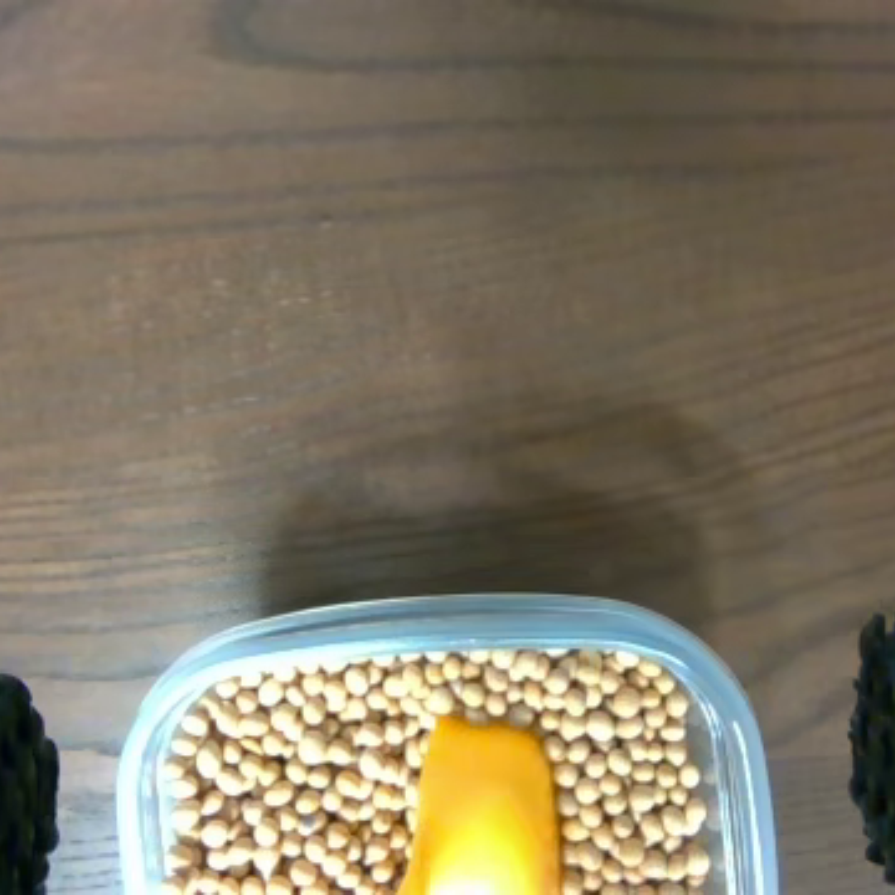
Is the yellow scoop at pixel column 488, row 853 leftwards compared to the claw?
Nope

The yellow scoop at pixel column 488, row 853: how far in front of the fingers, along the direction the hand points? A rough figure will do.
About 6 cm

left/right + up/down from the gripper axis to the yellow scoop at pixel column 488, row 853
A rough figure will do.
Right: 1 cm and down: 9 cm

